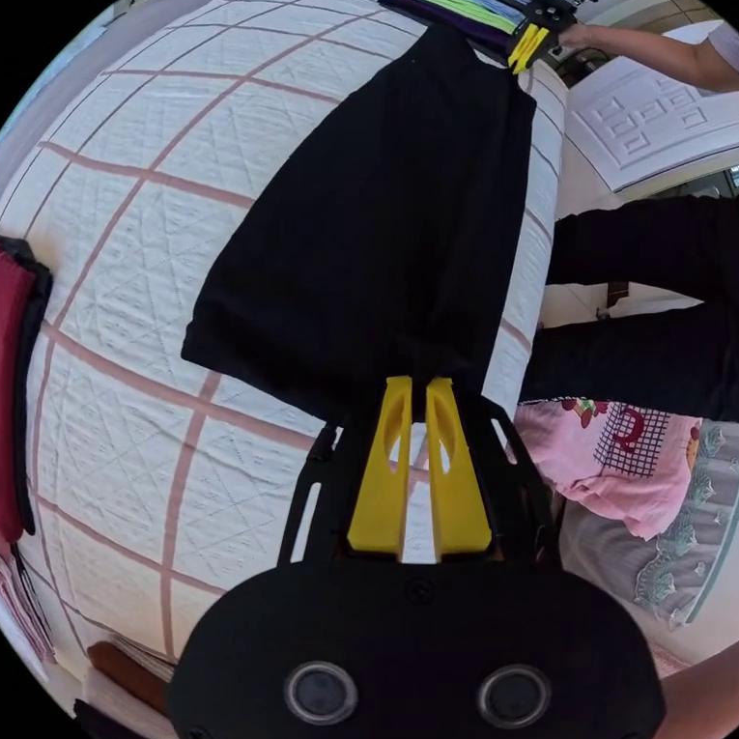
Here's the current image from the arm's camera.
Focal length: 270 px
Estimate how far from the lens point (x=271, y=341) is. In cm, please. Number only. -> 21.7
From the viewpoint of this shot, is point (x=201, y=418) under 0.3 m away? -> Yes.
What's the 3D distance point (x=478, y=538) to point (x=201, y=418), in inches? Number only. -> 9.1
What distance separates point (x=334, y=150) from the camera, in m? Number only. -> 0.228
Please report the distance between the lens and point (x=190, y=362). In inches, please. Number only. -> 8.3
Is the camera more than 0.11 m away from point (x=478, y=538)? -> No.
